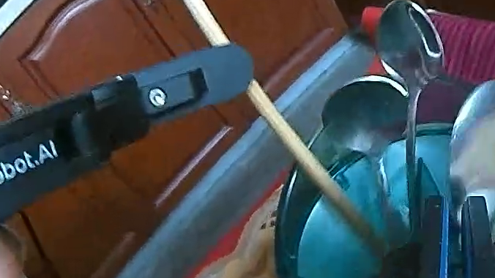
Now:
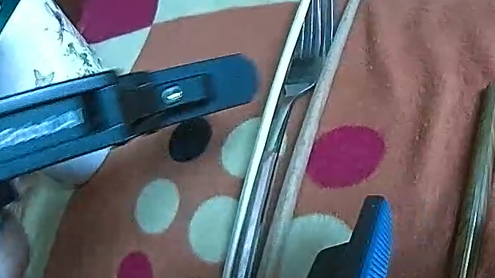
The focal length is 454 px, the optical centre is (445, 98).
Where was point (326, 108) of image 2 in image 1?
out of view
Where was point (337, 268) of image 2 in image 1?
on the gripper
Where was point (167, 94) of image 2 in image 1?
moved
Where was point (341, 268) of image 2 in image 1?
on the gripper
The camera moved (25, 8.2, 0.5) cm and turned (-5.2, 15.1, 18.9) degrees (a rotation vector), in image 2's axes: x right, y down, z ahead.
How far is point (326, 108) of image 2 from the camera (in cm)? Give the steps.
In image 1: out of view, so can't triangulate
Depth ≈ 19.2 cm
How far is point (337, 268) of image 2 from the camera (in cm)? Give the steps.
In image 1: it moves with the camera, so can't triangulate
Depth ≈ 9.1 cm
